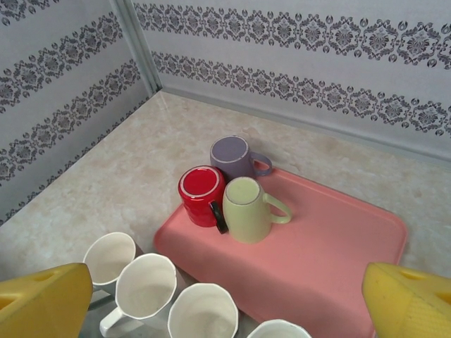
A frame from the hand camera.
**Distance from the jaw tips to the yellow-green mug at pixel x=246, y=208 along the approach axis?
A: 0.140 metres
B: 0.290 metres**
B

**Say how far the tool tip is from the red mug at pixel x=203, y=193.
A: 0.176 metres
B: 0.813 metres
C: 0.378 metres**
C

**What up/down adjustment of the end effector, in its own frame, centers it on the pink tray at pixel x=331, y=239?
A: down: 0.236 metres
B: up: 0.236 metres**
A

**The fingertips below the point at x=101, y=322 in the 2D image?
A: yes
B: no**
B

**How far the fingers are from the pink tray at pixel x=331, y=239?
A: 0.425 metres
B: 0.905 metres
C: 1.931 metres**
A

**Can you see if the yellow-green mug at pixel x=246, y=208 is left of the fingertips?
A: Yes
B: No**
B

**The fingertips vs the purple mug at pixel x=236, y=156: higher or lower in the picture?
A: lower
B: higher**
A

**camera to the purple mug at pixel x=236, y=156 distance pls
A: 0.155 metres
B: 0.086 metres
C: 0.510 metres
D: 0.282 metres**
C

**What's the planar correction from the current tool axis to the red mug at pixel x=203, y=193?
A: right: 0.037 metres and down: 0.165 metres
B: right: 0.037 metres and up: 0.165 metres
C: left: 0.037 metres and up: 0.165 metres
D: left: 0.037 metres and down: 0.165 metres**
D

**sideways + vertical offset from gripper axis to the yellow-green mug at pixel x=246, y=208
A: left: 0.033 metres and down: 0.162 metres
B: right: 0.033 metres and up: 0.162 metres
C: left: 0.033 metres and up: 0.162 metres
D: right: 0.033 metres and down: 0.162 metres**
D

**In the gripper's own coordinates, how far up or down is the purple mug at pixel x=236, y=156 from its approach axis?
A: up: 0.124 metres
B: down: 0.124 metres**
B

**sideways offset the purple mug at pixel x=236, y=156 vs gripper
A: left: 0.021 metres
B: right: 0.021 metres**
B

